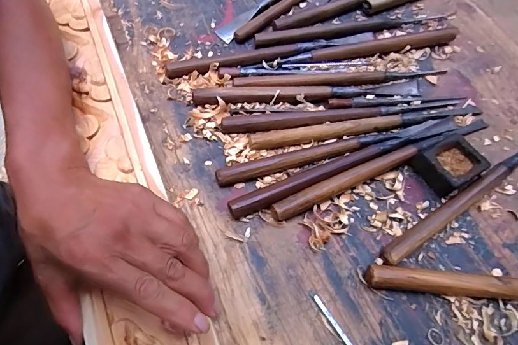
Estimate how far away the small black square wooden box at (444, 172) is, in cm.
35.1
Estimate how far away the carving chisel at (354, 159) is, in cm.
36.4
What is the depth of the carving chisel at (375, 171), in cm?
36.1
